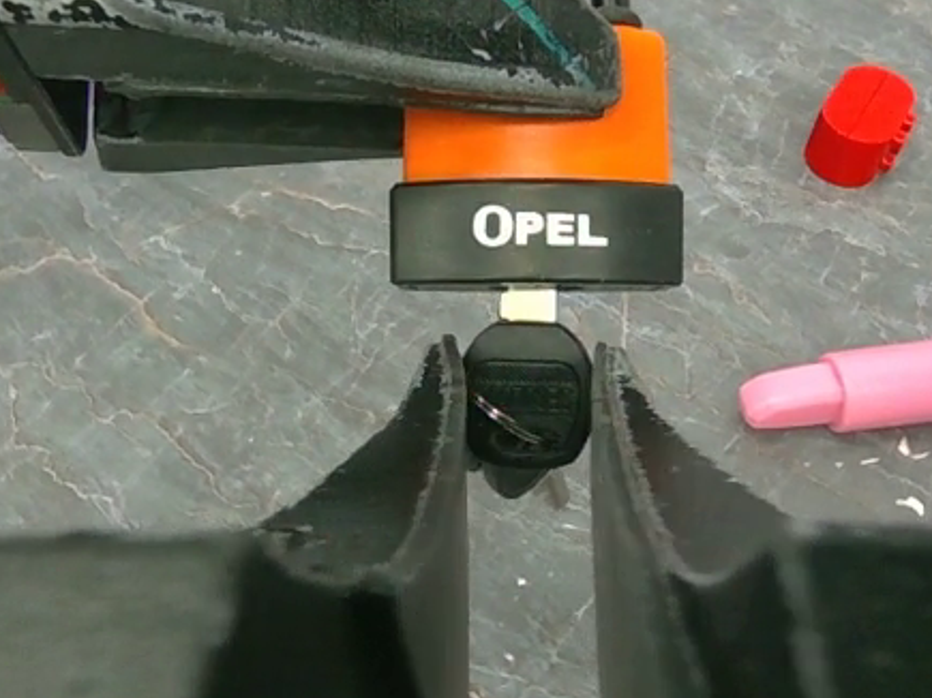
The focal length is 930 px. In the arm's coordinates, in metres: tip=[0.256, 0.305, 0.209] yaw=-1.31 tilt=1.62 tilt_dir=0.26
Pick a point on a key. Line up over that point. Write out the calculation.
Key: pixel (523, 386)
Where the gripper would land: (541, 364)
Offset right in the image ≈ -0.004 m
Offset up in the image ≈ -0.009 m
Image right, in the arm's axes = (cos(yaw), sin(yaw)) = (cos(-1.31), sin(-1.31)) = (0.258, -0.966)
Image up, in the arm's axes = (-sin(yaw), cos(yaw)) = (0.966, 0.258)
Move = offset right × image right + offset up × image up = -0.004 × (0.258, -0.966) + (-0.009) × (0.966, 0.258) = (-0.010, 0.002) m
Goal = tip + move = (0.256, 0.305) + (-0.010, 0.002) = (0.246, 0.307) m
Length of the move = √((-0.010)² + 0.002²) = 0.010 m
Already lined up (within 0.02 m)? 0.010 < 0.02, so yes
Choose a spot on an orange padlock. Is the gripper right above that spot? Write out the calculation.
Orange padlock: pixel (534, 150)
Where the gripper would land: (541, 364)
Offset right in the image ≈ -0.004 m
Offset up in the image ≈ 0.020 m
Image right, in the arm's axes = (cos(yaw), sin(yaw)) = (cos(-1.31), sin(-1.31)) = (0.258, -0.966)
Image up, in the arm's axes = (-sin(yaw), cos(yaw)) = (0.966, 0.258)
Move = offset right × image right + offset up × image up = -0.004 × (0.258, -0.966) + 0.020 × (0.966, 0.258) = (0.018, 0.009) m
Goal = tip + move = (0.256, 0.305) + (0.018, 0.009) = (0.274, 0.314) m
Length of the move = √(0.018² + 0.009²) = 0.02012 m
Lined up (within 0.02 m)? 0.02012 ≥ 0.02, so no
